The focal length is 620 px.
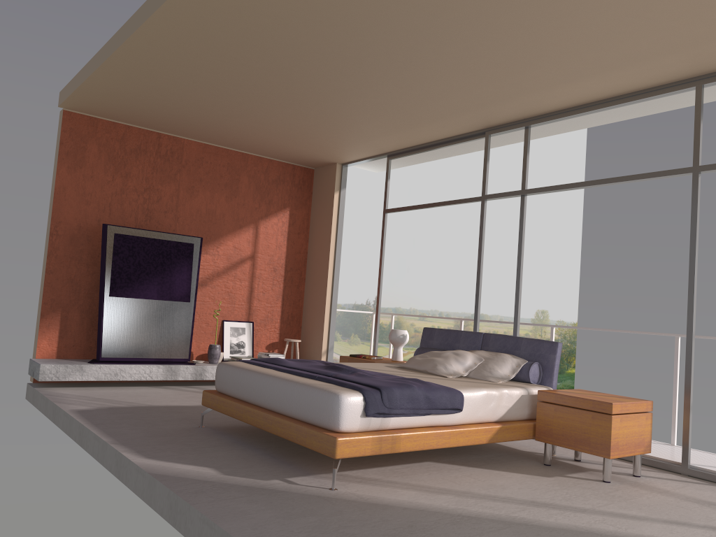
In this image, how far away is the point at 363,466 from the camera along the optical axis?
4.30 m

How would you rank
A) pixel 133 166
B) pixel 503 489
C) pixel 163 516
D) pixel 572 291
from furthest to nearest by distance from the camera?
pixel 572 291
pixel 133 166
pixel 503 489
pixel 163 516

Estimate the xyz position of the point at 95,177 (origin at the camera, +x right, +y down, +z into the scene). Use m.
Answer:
(-3.13, -1.08, 7.39)

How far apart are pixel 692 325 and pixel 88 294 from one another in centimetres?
631

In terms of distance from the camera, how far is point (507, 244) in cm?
2556

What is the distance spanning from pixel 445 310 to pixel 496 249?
128 inches

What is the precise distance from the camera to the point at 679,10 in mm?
4005

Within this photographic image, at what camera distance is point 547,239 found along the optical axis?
25.5 m

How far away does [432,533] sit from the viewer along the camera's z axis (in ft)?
10.1

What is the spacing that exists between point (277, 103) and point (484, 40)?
2544mm

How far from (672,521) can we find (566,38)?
328 cm

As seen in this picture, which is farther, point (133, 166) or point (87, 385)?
point (133, 166)

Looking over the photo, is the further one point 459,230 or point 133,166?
point 459,230

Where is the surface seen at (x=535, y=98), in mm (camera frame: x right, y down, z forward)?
(1642, -1578, 5745)

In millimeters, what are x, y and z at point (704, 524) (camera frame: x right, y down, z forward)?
(1984, 1467, 3551)

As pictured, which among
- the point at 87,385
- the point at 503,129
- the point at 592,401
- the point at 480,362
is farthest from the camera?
the point at 87,385

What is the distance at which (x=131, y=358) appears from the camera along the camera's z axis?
716 cm

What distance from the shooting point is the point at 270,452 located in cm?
452

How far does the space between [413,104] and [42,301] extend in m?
4.67

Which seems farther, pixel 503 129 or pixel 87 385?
pixel 87 385

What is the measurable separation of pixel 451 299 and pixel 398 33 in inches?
840

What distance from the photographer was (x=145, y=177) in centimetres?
775

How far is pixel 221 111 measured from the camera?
6.86 meters
